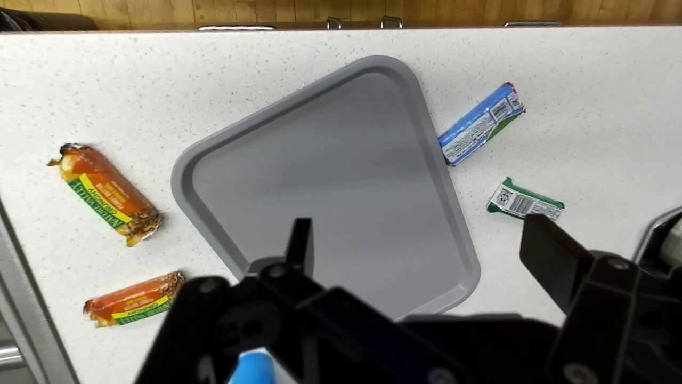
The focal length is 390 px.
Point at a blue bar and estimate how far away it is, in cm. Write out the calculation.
Position in the image: (479, 125)
Edges: (442, 154), (518, 94)
Size in the image = √((518 − 442)² + (154 − 94)²) = 97 px
Physical size ≈ 11.6 cm
Distance = focal length × physical size ÷ size in the image = 390 × 11.6 ÷ 97 = 46.6 cm
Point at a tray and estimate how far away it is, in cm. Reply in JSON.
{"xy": [330, 186], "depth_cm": 49.0}
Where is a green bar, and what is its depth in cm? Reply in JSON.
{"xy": [525, 201], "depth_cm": 55.5}
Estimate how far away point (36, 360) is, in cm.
49.9
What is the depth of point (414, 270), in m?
0.582
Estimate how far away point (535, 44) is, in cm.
47.4
